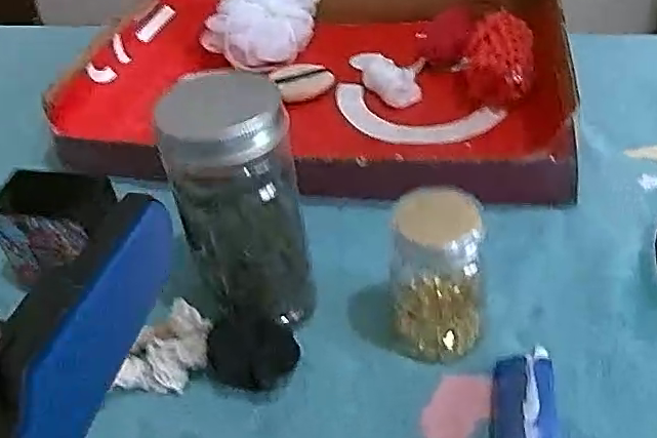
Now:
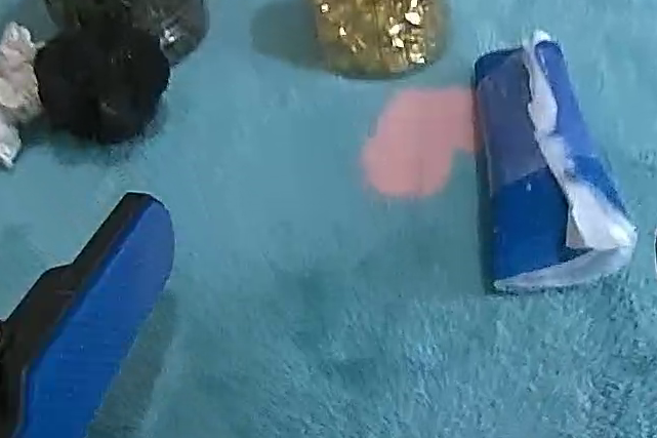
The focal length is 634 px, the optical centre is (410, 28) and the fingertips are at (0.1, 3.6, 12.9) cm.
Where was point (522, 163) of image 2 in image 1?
out of view
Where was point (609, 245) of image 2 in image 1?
out of view
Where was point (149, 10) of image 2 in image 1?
[284, 306]
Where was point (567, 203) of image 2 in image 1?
out of view
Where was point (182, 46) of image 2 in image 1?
[300, 318]
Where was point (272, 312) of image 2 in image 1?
out of view
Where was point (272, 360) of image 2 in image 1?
out of view
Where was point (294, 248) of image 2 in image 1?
out of view
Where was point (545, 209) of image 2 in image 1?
out of view
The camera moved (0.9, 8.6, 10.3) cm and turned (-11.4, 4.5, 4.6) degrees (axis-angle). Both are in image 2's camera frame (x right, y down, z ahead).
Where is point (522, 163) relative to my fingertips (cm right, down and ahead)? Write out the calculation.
Match in image 1: out of view, so can't triangulate
Depth ≈ 14.4 cm
Right of the camera = (x − centre x) × depth ÷ focal length = (522 − 410) × 14.4 ÷ 634 = 2.5 cm
Down from the camera = (y − centre y) × depth ÷ focal length = (163 − 28) × 14.4 ÷ 634 = 3.1 cm
From the fingertips = (right, down, depth) − fingertips = (2.5, 3.1, 14.4) − (0.1, 3.6, 12.9) = (2.4, -0.5, 1.5) cm
Would closing now pinch that exact spot? no
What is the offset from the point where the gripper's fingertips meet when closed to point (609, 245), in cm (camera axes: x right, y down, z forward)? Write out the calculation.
Match in image 1: out of view, so can't triangulate
Depth ≈ 11.9 cm
Right of the camera ≈ 4.0 cm
Down from the camera ≈ 4.4 cm
From the fingertips = (right, down, depth) − fingertips = (4.0, 4.4, 11.9) − (0.1, 3.6, 12.9) = (3.9, 0.8, -1.0) cm
Would closing now pinch that exact spot? maybe
